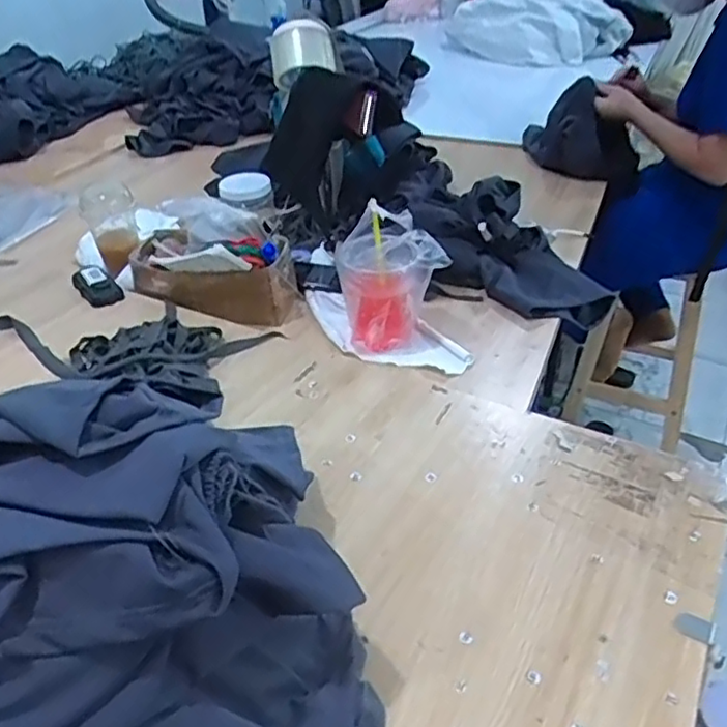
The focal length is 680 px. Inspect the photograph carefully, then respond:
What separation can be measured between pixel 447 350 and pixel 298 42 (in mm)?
528

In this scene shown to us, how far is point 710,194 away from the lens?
4.501ft

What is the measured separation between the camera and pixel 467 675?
1.760ft

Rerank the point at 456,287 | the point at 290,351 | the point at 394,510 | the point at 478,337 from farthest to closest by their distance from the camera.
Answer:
1. the point at 456,287
2. the point at 478,337
3. the point at 290,351
4. the point at 394,510

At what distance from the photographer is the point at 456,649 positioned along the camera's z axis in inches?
21.83

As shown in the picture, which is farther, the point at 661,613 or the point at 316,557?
the point at 661,613

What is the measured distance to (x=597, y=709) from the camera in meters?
0.513

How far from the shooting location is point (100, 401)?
512 millimetres

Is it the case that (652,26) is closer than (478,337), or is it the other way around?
(478,337)

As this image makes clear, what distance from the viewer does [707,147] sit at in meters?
1.230

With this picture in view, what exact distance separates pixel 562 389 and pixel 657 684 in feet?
4.775

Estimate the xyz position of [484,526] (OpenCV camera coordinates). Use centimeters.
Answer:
(11.7, 15.8, 66.0)

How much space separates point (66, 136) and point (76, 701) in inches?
66.42

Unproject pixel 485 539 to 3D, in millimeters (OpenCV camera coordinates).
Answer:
(115, 166, 648)

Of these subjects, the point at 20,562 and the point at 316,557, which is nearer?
the point at 20,562

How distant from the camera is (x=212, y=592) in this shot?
1.408 ft

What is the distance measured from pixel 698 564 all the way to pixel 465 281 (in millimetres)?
591

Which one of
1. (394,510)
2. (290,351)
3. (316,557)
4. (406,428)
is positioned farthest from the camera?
(290,351)

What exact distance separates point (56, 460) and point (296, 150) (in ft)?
2.151

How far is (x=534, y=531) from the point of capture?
2.127ft

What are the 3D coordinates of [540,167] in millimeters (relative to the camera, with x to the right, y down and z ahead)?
(384, -427, 1487)

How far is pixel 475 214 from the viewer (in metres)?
1.104

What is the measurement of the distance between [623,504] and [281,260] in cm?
58.6
